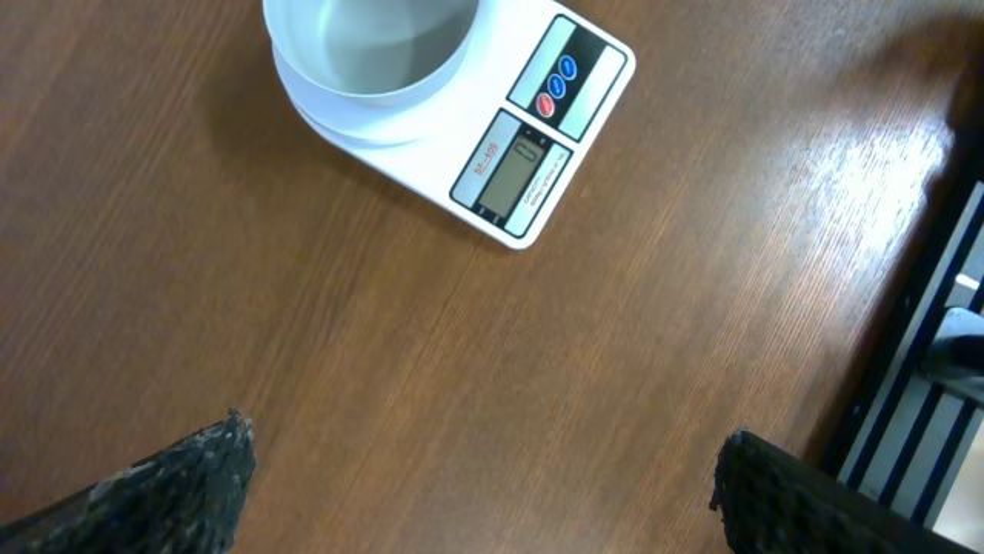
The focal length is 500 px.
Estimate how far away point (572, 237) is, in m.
0.34
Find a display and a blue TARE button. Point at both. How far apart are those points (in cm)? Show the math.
Display: at (500, 194), depth ~ 32.2 cm
Blue TARE button: at (569, 66), depth ~ 32.5 cm
Offset in the image plane ~ 9.6 cm
Depth offset = 32.5 - 32.2 = 0.3 cm
Distance = sqrt(offset in the image plane**2 + depth offset**2) = sqrt(9.6**2 + 0.3**2) = 9.6 cm
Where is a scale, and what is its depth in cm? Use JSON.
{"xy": [483, 146], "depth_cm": 32.1}
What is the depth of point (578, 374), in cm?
32.8
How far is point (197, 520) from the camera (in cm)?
7.9
